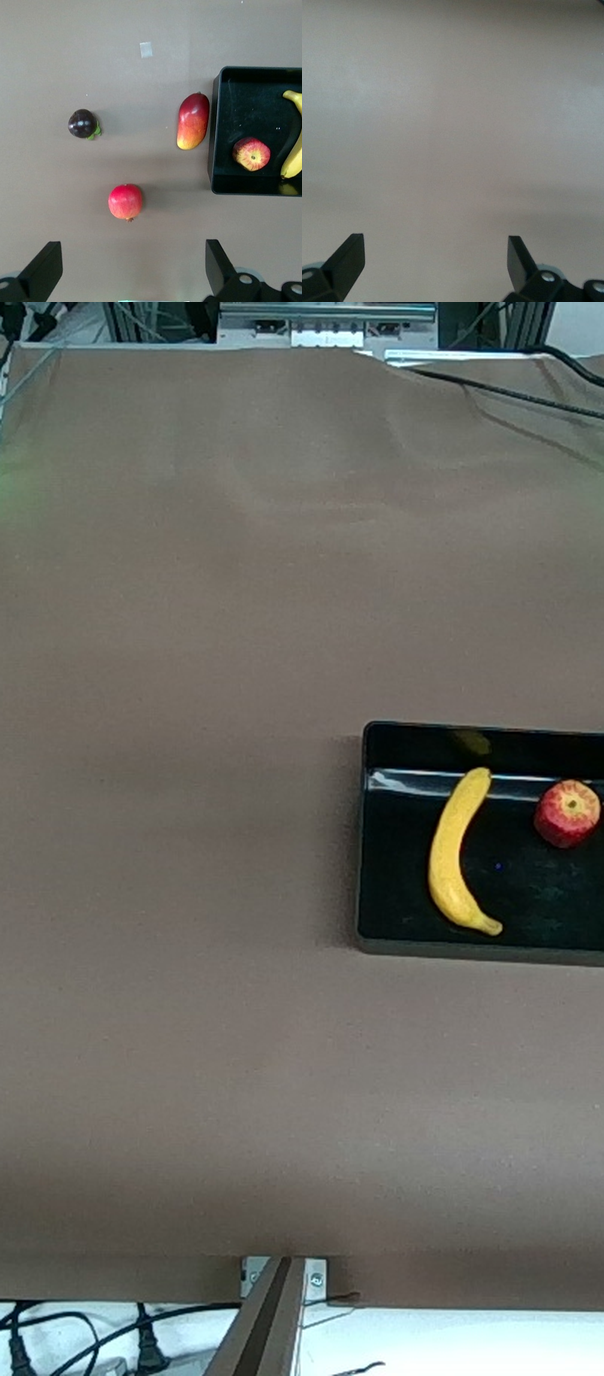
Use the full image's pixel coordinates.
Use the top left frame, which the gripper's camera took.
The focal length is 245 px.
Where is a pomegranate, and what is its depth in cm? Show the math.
Location: (126, 201)
Edge pixels: (125, 184), (125, 219)
Size in pixels = 219 - 184 = 35 px
Actual size ≈ 7.8 cm
Distance from the camera = focal length * actual size / size in pixels = 245 * 7.8 / 35 = 54.6 cm
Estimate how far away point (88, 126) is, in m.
0.509
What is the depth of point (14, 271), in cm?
65.7
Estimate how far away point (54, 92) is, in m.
0.545
